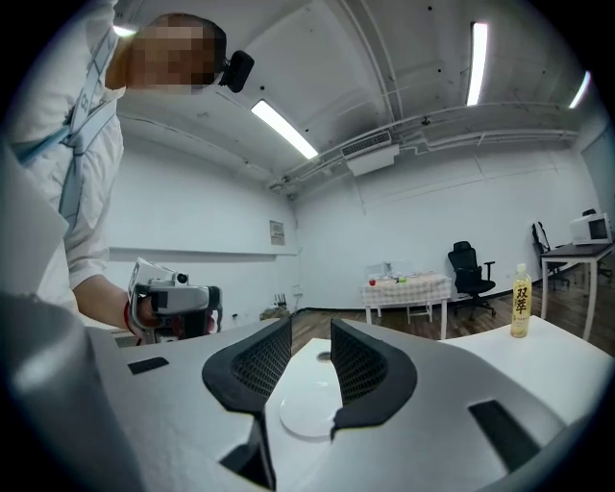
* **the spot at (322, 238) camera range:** 10.9 feet
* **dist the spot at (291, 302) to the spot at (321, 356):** 9.7 feet
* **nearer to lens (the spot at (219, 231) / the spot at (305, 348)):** the spot at (305, 348)
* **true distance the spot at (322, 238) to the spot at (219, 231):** 7.0 feet
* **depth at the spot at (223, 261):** 7.0 feet
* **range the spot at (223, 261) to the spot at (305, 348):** 7.0 feet
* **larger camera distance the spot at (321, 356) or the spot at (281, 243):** the spot at (281, 243)
